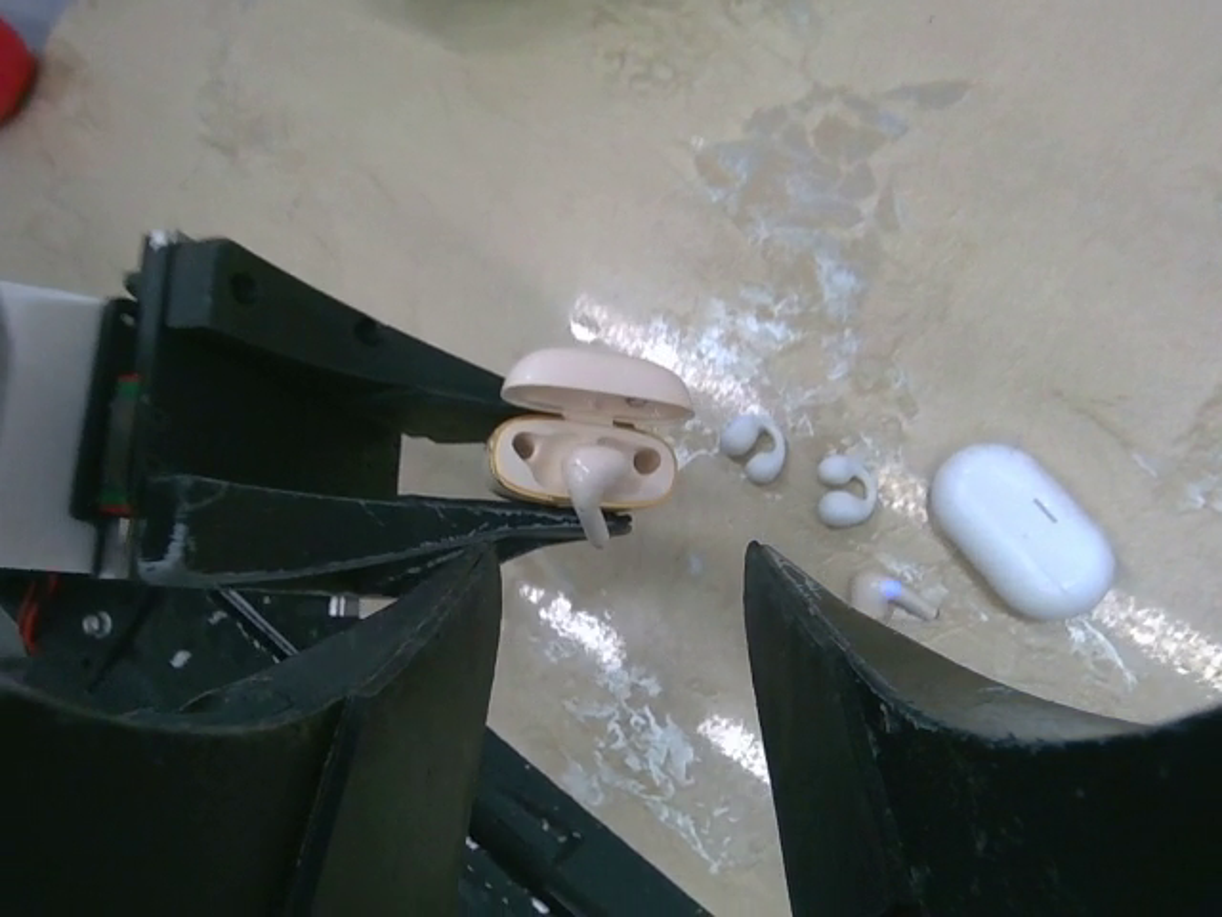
Q: Is the closed white pod-shaped case nearer to the camera than the earbud, or the other way round?
A: The earbud.
Q: Tell me if the closed white pod-shaped case would slide into a 2 cm opening without touching the sides. True or false?
A: False.
Q: Roughly how long would you say the closed white pod-shaped case is?
A: 6.7 cm.
